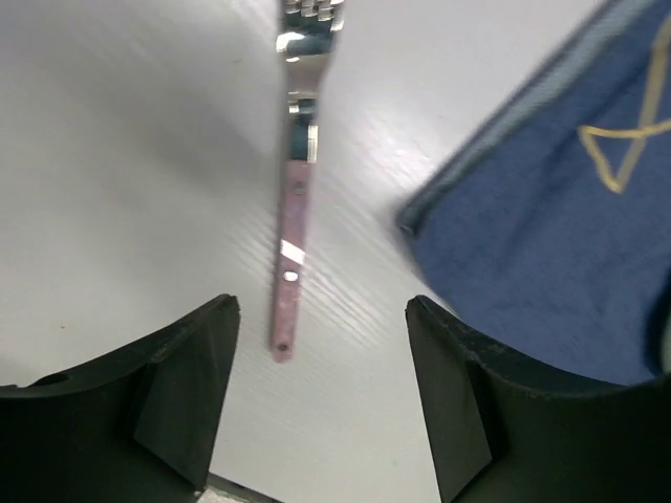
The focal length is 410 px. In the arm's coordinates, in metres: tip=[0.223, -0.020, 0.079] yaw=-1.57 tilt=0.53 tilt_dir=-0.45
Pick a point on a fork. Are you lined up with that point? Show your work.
Fork: at (296, 200)
Spot straight below the gripper: (295, 242)
Offset right in the picture ≈ 0.001 m
Offset up in the picture ≈ 0.021 m
Picture right, in the arm's axes = (cos(yaw), sin(yaw)) = (cos(-1.57), sin(-1.57)) = (0.001, -1.000)
Picture up, in the arm's axes = (-sin(yaw), cos(yaw)) = (1.000, 0.001)
Move = offset right × picture right + offset up × picture up = 0.001 × (0.001, -1.000) + 0.021 × (1.000, 0.001) = (0.021, -0.001) m
Target = tip + move = (0.223, -0.020) + (0.021, -0.001) = (0.244, -0.021) m
Length of the move = √(0.021² + (-0.001)²) = 0.021 m
Lined up (within 0.02 m)? 0.021 ≥ 0.02, so no
